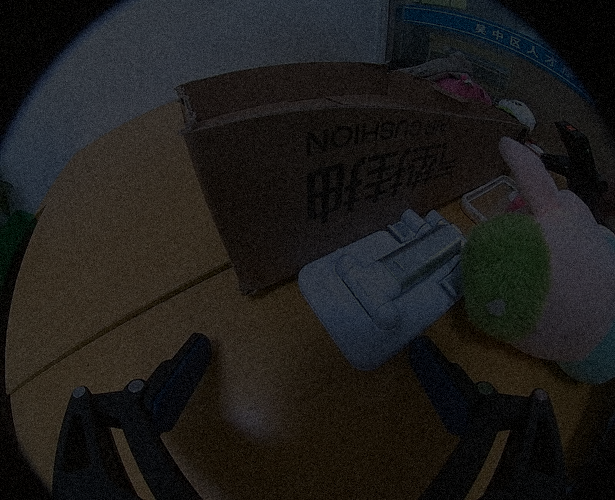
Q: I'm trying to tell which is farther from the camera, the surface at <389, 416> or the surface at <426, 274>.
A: The surface at <426, 274>
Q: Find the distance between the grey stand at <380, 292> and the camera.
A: 4.5 inches
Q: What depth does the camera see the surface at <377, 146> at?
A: 3.6 inches
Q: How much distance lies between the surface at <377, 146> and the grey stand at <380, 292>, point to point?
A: 2.7 inches
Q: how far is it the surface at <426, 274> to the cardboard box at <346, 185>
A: 2.7 inches
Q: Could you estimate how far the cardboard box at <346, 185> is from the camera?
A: 4.0 inches
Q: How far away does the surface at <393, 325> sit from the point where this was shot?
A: 4.3 inches
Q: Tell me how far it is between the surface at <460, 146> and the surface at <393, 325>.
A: 4.9 inches
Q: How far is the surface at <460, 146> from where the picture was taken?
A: 4.7 inches
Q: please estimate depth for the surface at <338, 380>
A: 4.1 inches
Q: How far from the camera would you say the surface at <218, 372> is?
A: 4.1 inches
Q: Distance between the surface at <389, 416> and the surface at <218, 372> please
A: 3.5 inches
